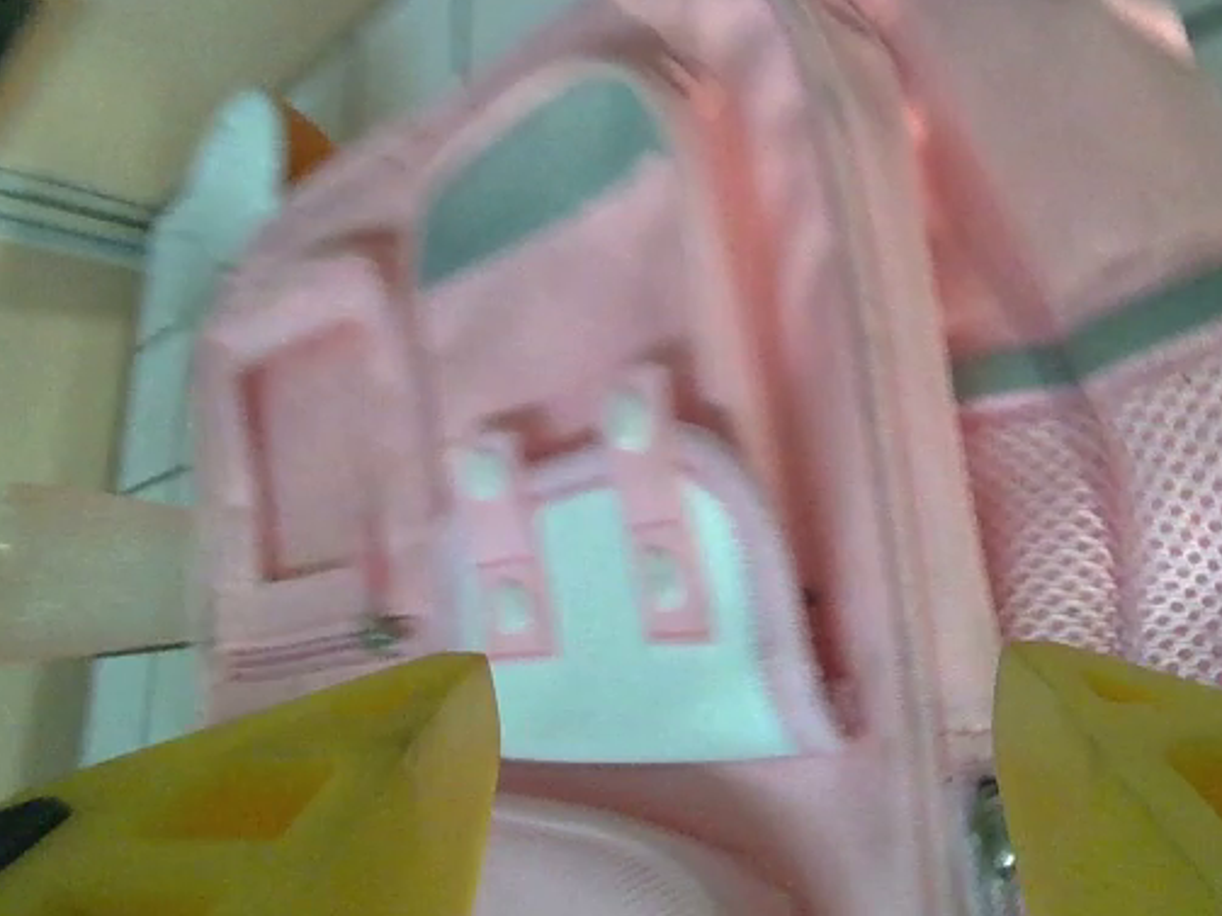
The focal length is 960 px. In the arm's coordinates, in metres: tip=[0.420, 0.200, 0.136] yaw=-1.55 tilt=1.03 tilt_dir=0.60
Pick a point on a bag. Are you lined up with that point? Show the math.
Bag: at (744, 360)
Where the gripper would land if lowered straight down: (1187, 679)
Offset right in the image ≈ -0.056 m
Offset up in the image ≈ 0.063 m
Image right, in the arm's axes = (cos(yaw), sin(yaw)) = (cos(-1.55), sin(-1.55)) = (0.021, -1.000)
Image up, in the arm's axes = (-sin(yaw), cos(yaw)) = (1.000, 0.021)
Move = offset right × image right + offset up × image up = -0.056 × (0.021, -1.000) + 0.063 × (1.000, 0.021) = (0.062, 0.057) m
Target = tip + move = (0.420, 0.200) + (0.062, 0.057) = (0.482, 0.257) m
Length of the move = √(0.062² + 0.057²) = 0.084 m
Lined up (within 0.02 m)? 0.084 ≥ 0.02, so no
